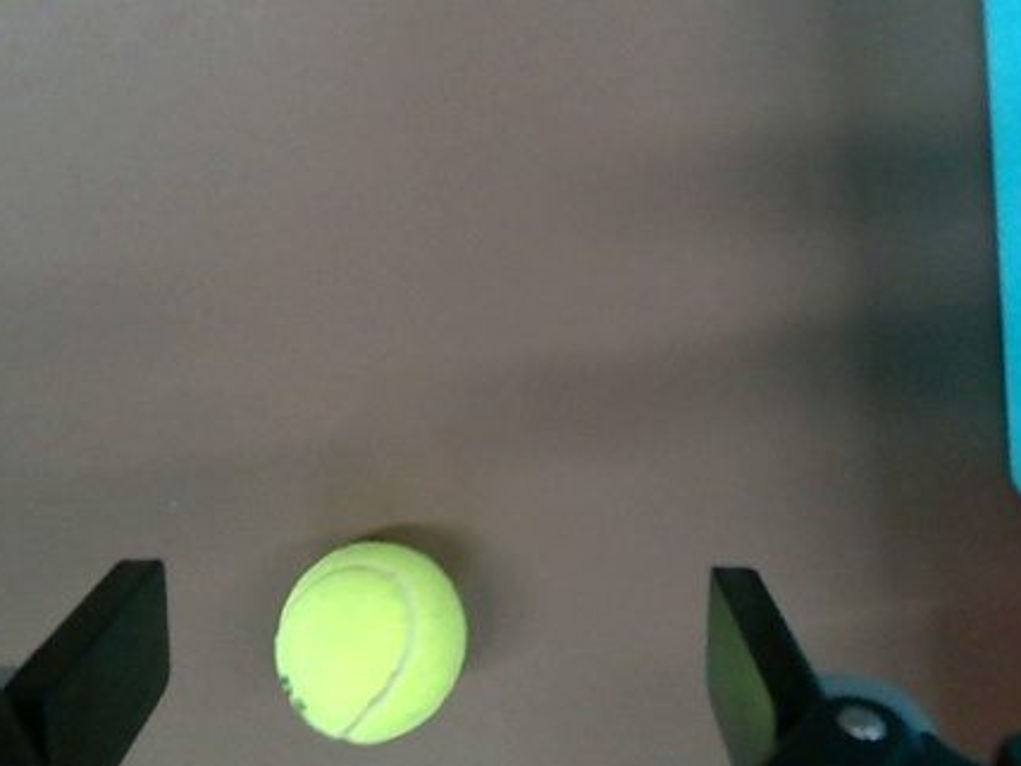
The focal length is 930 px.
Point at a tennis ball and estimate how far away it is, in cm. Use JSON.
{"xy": [370, 640], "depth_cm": 29.6}
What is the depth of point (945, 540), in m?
0.348
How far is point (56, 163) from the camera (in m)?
0.317
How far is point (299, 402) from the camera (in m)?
0.336
